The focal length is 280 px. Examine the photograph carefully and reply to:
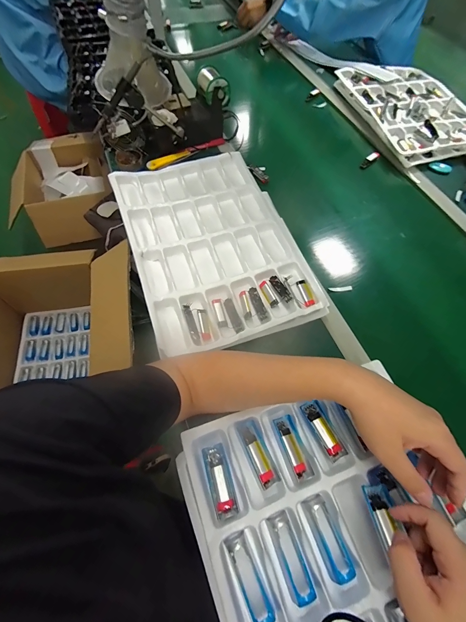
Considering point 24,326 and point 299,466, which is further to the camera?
point 24,326

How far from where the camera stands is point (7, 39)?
137.1 cm

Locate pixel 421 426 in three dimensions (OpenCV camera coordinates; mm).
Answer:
(190, 116, 280)

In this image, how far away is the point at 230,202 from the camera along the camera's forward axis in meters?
0.635

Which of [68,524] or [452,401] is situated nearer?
[68,524]

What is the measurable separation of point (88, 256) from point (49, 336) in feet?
1.226

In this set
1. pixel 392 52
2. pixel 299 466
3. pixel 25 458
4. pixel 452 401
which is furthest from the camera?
pixel 392 52

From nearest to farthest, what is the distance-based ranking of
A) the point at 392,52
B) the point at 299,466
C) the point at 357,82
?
the point at 299,466 < the point at 357,82 < the point at 392,52

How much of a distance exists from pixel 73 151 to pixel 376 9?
141.2 cm

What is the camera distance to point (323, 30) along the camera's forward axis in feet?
3.460

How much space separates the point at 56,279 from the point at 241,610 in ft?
4.002

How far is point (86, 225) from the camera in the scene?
1.337 m

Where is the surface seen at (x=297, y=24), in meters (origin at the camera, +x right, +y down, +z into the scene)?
(0.248, -1.091, 1.058)

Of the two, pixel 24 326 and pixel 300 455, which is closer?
pixel 300 455

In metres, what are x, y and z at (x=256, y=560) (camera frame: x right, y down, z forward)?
(0.027, 0.290, 0.323)

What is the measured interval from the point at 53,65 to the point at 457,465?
2236 mm

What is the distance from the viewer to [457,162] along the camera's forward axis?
787 mm

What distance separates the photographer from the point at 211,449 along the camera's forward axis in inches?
14.39

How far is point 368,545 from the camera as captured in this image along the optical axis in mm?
333

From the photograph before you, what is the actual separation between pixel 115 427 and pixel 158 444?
0.419 m

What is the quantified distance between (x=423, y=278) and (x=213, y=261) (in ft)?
2.466

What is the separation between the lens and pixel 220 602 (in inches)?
11.77

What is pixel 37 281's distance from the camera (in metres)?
1.107
